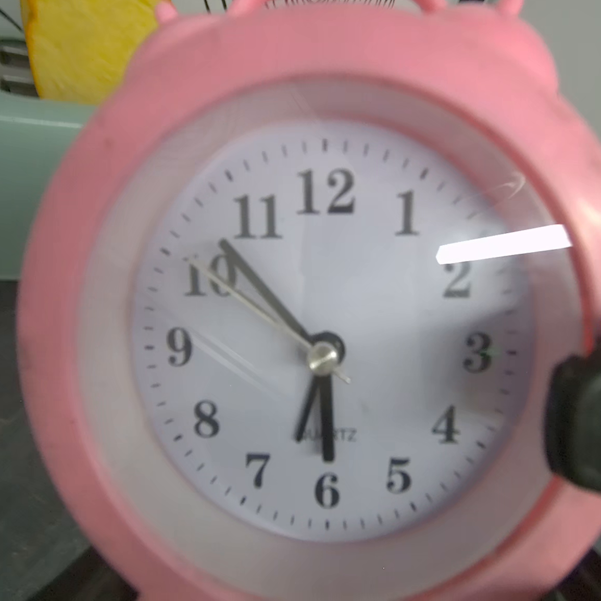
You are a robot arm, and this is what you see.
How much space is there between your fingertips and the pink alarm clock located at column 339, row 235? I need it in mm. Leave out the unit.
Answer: 67
